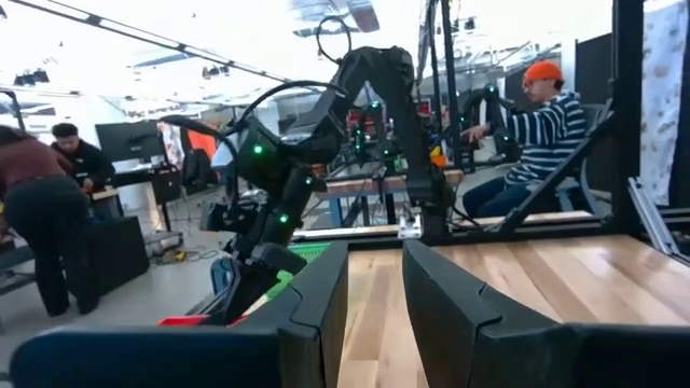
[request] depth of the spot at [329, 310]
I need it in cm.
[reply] About 6.5 cm.
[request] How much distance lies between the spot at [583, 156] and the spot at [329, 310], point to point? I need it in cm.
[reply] About 75.6 cm.
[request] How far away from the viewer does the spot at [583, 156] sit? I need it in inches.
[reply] About 26.0 in.
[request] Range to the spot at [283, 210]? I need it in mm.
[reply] About 429 mm.
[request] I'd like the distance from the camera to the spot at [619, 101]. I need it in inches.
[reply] About 24.9 in.
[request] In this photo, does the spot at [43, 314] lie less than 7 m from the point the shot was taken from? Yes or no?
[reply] Yes.
